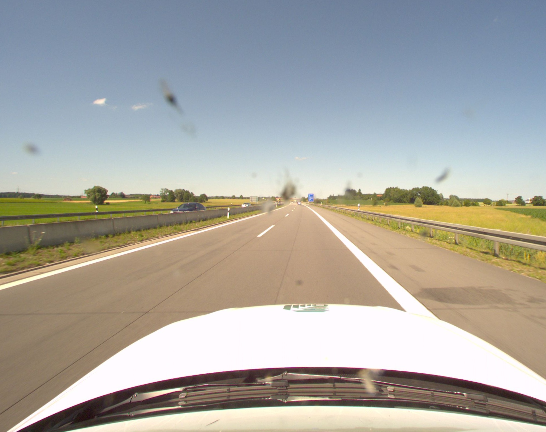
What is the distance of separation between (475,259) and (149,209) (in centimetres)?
3650

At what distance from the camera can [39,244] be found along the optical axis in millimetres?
9110

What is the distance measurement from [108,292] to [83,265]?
10.5ft

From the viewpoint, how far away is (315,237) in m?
11.7

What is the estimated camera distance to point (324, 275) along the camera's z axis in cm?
563

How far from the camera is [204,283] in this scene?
5481 mm

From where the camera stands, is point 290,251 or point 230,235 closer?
point 290,251

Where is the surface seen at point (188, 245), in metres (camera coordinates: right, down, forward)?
(-3.00, 1.05, 10.45)

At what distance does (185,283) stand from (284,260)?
102 inches

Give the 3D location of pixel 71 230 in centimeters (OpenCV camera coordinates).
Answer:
(-696, 47, 1048)

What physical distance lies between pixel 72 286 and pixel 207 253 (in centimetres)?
341

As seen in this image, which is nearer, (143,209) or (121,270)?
(121,270)

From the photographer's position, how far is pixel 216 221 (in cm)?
2214

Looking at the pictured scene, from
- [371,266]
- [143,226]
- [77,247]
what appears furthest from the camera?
[143,226]

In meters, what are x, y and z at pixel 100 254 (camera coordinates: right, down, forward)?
(-5.33, 1.17, 9.33)

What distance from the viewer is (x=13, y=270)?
7.22 m

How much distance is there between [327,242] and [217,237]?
514 cm

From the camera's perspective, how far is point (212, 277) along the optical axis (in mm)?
5831

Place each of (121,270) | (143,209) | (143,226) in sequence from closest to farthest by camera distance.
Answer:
(121,270) < (143,226) < (143,209)

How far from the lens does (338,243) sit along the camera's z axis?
32.4ft

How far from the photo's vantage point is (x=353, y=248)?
8652 millimetres

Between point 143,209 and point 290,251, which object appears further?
point 143,209

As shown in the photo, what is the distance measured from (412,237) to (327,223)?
330 inches
